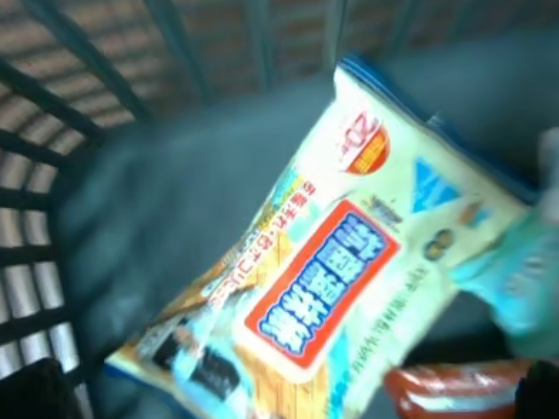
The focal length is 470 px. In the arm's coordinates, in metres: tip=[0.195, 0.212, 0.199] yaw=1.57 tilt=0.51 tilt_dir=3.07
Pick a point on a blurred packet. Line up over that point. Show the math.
Blurred packet: pixel (322, 272)
Spot straight below the gripper: (276, 306)
Gap right in the picture ≈ 0.024 m
Gap up in the picture ≈ 0.017 m
Picture right, in the arm's axes = (cos(yaw), sin(yaw)) = (cos(1.57), sin(1.57)) = (0.001, 1.000)
Picture up, in the arm's axes = (-sin(yaw), cos(yaw)) = (-1.000, 0.001)
Move = gap right × picture right + gap up × picture up = 0.024 × (0.001, 1.000) + 0.017 × (-1.000, 0.001) = (-0.017, 0.024) m
New position = tip + move = (0.195, 0.212) + (-0.017, 0.024) = (0.178, 0.236) m
Length of the move = √((-0.017)² + 0.024²) = 0.029 m
Lined up to begin with (within 0.02 m)? 0.029 ≥ 0.02, so no
